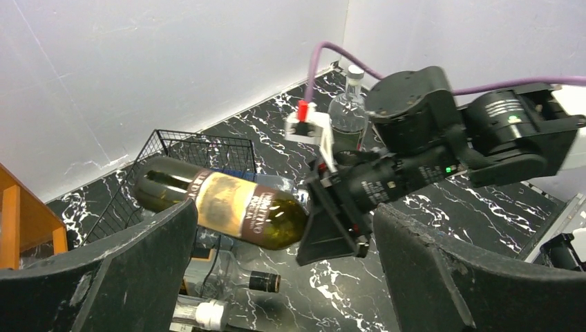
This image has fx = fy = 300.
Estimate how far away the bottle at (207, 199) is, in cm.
36.4
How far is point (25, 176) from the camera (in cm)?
62.4
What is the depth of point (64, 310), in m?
0.062
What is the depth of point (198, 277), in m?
0.458
